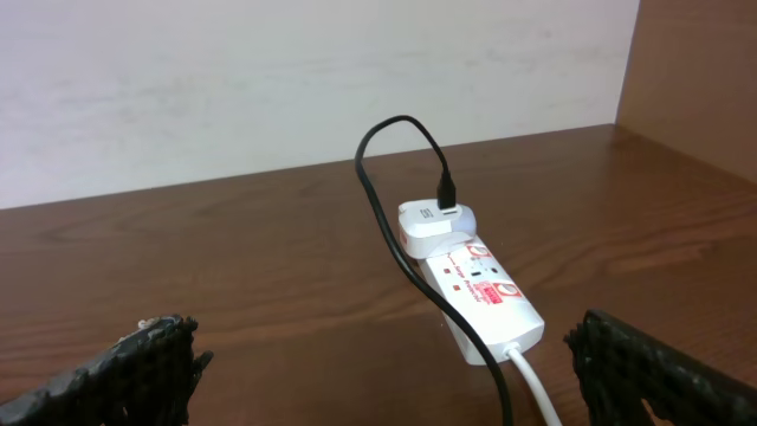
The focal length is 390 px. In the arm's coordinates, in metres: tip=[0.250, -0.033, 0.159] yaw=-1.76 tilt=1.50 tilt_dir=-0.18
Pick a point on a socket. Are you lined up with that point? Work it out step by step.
Socket: pixel (480, 284)
Spot straight below the gripper: below the picture
Error right in the picture ≈ 0.075 m
Error up in the picture ≈ 0.183 m
Picture right, in the arm's axes = (cos(yaw), sin(yaw)) = (cos(-1.76), sin(-1.76)) = (-0.188, -0.982)
Picture up, in the arm's axes = (-sin(yaw), cos(yaw)) = (0.982, -0.188)
Move = error right × picture right + error up × picture up = 0.075 × (-0.188, -0.982) + 0.183 × (0.982, -0.188) = (0.166, -0.108) m
Target = tip + move = (0.250, -0.033) + (0.166, -0.108) = (0.416, -0.141) m
Length of the move = √(0.166² + (-0.108)²) = 0.198 m
Lined up (within 0.02 m)? 0.198 ≥ 0.02, so no
